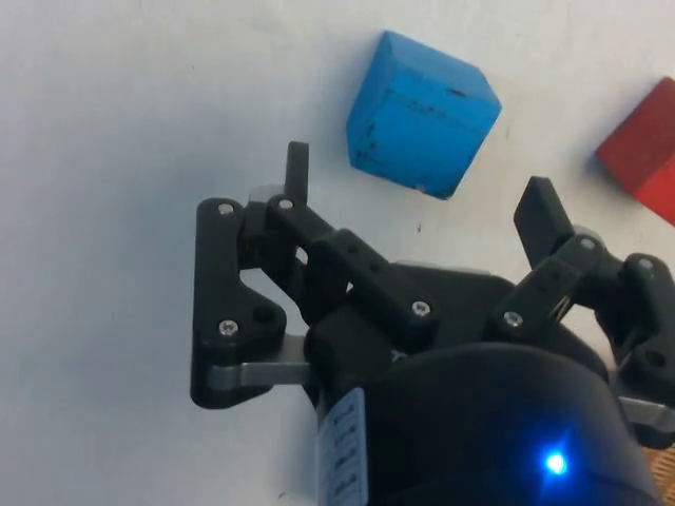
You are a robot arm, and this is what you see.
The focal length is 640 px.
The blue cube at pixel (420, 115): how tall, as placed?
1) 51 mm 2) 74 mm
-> 1
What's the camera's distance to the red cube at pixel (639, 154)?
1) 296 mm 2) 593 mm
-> 1
